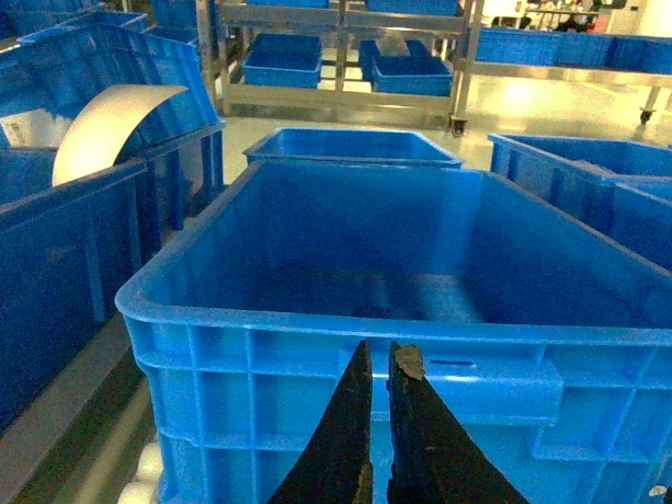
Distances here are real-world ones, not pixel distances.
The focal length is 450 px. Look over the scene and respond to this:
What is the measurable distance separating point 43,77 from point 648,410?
708mm

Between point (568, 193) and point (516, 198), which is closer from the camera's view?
point (516, 198)

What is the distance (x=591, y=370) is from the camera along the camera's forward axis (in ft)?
0.684

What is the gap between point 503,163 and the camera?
93.5 centimetres

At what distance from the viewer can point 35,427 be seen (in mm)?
322

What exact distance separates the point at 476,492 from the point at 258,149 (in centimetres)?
68.0

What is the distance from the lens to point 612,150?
3.325ft

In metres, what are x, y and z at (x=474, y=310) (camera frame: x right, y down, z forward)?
(0.171, 0.073, 0.547)

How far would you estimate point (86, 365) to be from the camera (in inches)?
15.31

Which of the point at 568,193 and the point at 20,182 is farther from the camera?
the point at 568,193

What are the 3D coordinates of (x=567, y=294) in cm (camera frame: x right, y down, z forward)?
(20.0, 3.7, 37.8)

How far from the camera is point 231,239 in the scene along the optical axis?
399mm

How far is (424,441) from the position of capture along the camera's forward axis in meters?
0.069

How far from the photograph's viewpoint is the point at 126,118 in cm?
51.7

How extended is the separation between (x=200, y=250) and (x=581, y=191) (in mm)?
562

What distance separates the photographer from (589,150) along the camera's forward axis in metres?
1.011

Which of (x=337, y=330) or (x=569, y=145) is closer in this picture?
(x=337, y=330)

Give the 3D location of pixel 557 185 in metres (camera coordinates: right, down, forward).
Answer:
(0.355, -0.106, 0.705)

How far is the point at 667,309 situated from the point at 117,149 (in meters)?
0.526

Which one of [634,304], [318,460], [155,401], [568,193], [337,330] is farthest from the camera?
[568,193]

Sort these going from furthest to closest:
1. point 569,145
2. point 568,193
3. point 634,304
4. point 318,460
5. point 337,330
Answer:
1. point 569,145
2. point 568,193
3. point 634,304
4. point 337,330
5. point 318,460

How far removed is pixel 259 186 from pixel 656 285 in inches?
16.13

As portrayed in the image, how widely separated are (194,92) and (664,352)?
85.8 cm
